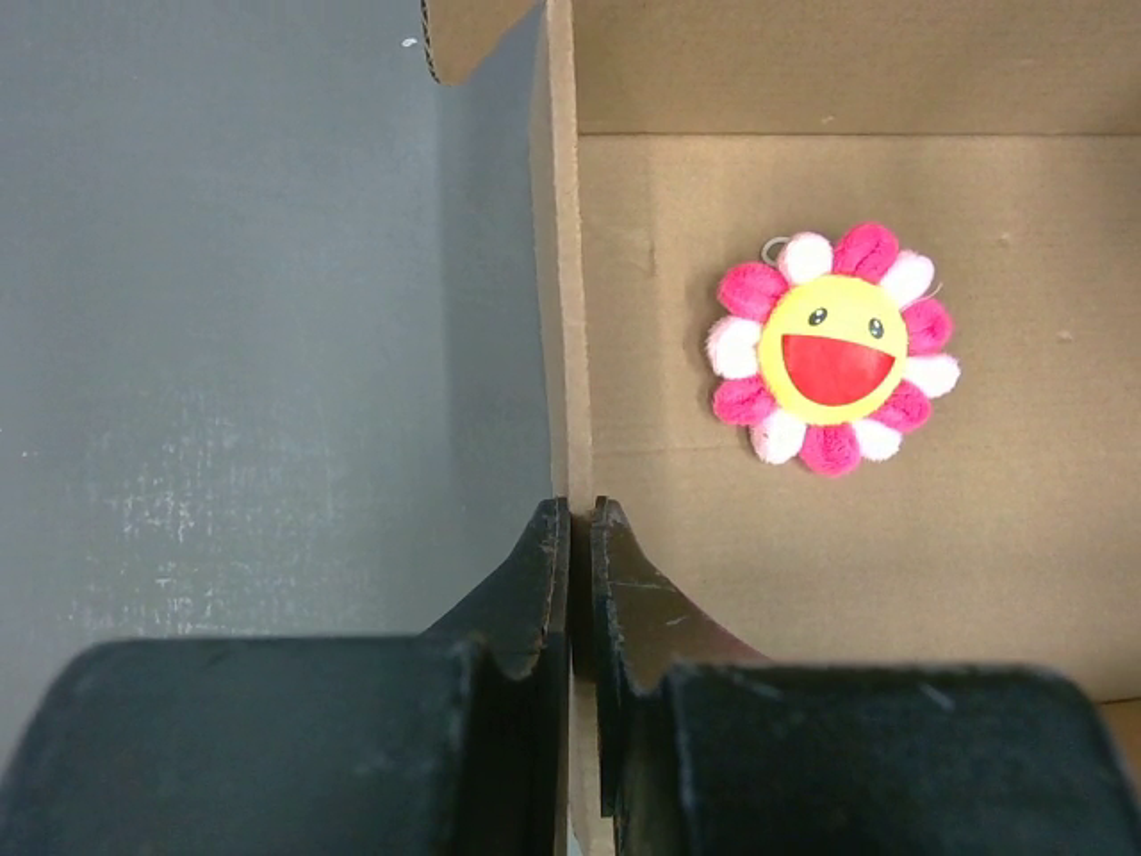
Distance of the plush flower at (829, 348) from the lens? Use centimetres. 18.9
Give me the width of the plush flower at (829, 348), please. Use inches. 2.7
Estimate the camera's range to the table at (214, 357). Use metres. 0.185
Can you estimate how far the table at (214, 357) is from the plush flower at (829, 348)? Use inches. 6.5
